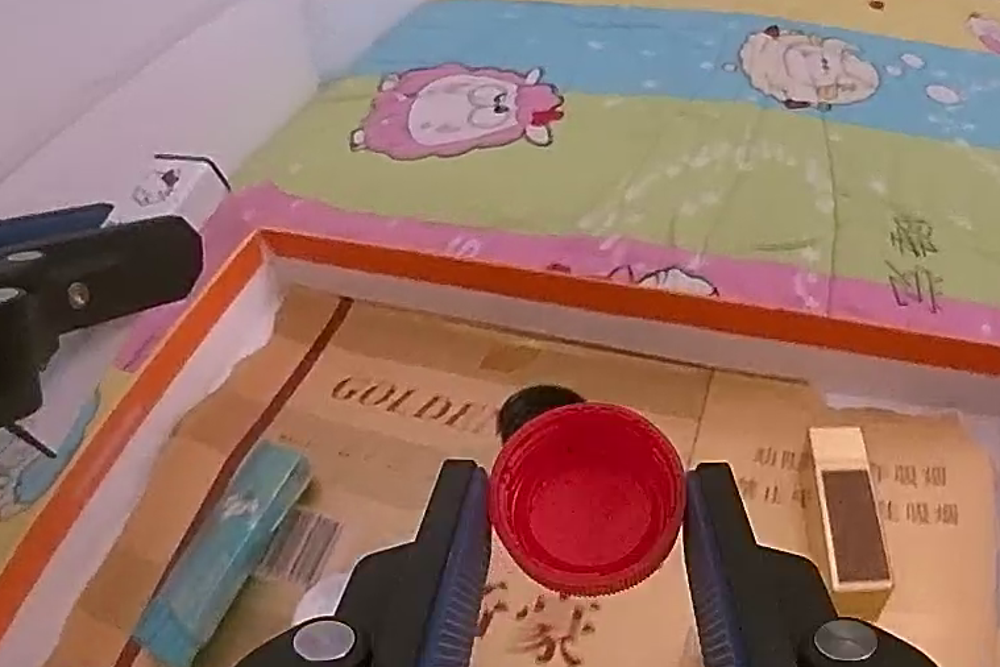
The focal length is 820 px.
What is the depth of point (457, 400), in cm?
28.1
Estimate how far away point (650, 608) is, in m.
0.216
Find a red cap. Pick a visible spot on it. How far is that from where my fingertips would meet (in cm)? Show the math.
Where the fingertips would meet: pixel (600, 497), depth ~ 12.9 cm
Red cap: pixel (589, 493), depth ~ 12.6 cm
Ahead = object depth - fingertip depth = 12.6 - 12.9 = -0.3 cm
Right of the fingertips ~ -0.2 cm
Down from the fingertips ~ -0.1 cm
Straight-line distance = sqrt(ahead**2 + right**2 + down**2) = sqrt((-0.3)**2 + (-0.2)**2 + (-0.1)**2) = 0.4 cm
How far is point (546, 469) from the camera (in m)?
0.128
